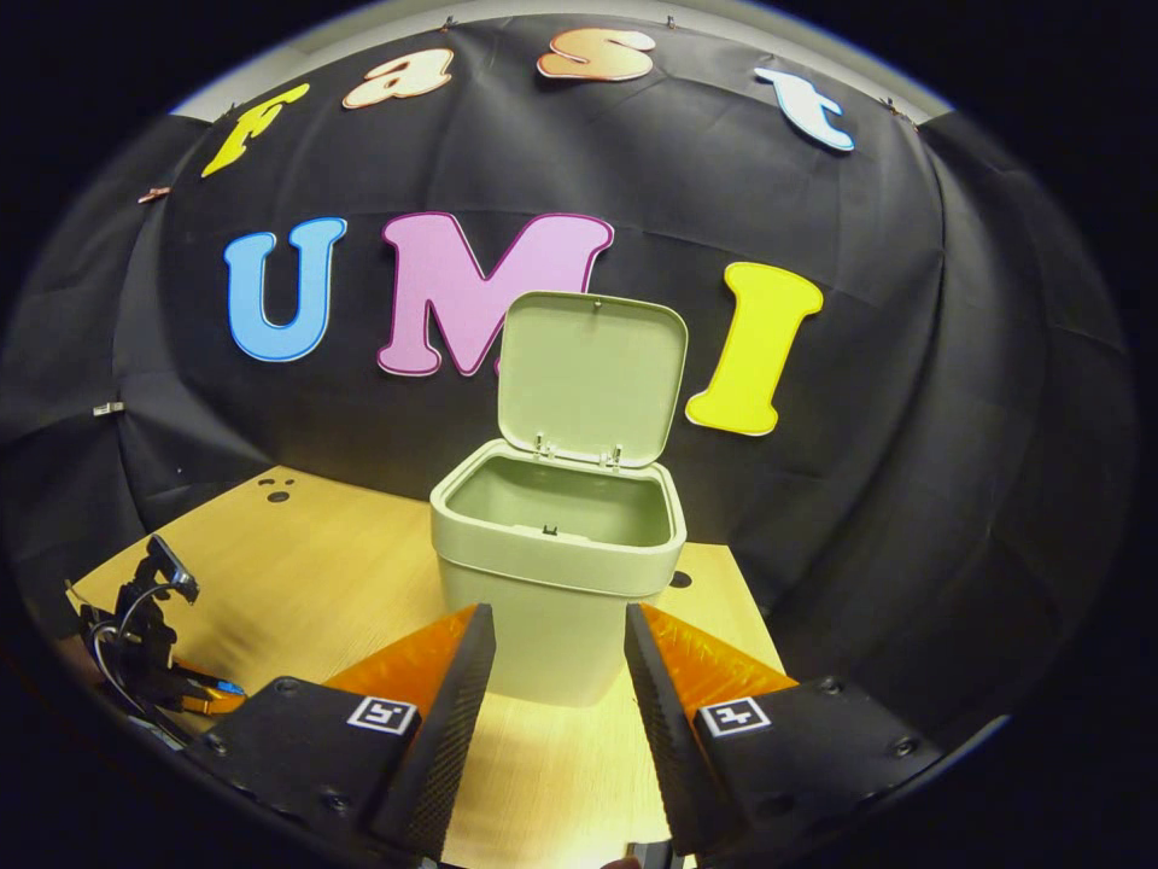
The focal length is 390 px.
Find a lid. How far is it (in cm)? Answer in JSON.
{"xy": [590, 345], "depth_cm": 37.7}
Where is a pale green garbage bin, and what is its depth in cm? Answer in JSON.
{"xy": [557, 514], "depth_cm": 48.1}
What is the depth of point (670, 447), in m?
0.60
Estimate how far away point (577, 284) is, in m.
0.49
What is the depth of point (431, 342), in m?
0.56
